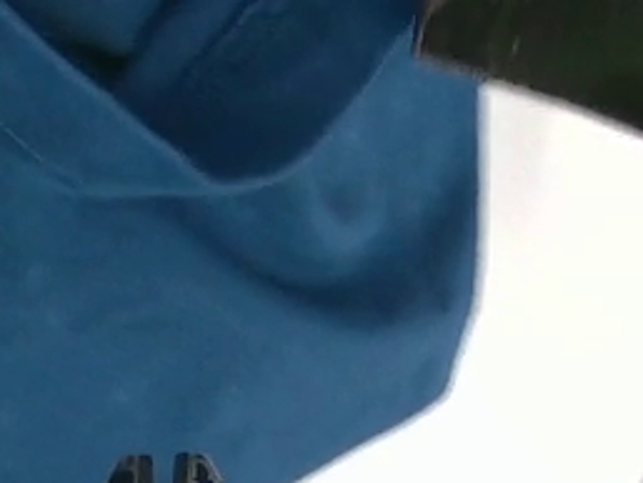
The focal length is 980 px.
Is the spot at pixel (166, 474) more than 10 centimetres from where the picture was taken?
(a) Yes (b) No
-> a
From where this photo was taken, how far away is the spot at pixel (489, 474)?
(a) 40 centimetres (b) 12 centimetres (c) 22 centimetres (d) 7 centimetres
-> a
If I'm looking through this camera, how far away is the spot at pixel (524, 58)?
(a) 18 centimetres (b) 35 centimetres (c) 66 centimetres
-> a
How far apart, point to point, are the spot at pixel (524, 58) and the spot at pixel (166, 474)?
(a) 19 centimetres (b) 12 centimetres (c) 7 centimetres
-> b
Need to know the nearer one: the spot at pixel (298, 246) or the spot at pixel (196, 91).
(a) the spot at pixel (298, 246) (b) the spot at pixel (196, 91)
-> b
